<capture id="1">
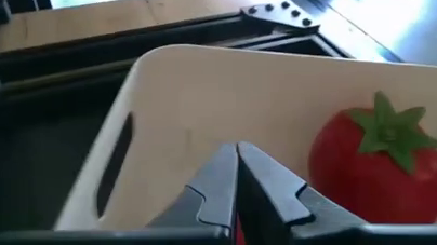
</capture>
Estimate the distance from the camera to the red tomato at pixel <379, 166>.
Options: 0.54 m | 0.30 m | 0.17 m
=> 0.17 m
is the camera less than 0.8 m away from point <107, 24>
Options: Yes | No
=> Yes
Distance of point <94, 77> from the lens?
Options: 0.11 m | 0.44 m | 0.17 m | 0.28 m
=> 0.28 m
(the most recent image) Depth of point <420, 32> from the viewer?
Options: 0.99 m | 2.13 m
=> 2.13 m
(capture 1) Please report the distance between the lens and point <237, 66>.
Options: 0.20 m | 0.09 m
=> 0.20 m
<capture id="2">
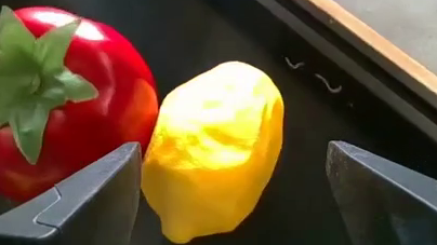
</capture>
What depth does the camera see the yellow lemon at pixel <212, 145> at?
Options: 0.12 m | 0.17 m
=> 0.12 m
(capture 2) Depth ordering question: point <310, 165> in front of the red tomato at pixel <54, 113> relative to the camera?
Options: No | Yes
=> No
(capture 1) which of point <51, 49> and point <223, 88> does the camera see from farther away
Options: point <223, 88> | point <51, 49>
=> point <51, 49>
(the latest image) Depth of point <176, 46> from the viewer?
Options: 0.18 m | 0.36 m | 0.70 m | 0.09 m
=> 0.18 m
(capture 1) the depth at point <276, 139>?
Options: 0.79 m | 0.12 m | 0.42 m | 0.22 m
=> 0.22 m
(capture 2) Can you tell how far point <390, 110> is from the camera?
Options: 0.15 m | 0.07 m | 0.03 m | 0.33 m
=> 0.15 m
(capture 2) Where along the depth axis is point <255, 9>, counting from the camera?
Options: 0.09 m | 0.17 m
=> 0.17 m
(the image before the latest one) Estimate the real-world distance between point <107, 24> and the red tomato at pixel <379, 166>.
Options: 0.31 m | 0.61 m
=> 0.31 m
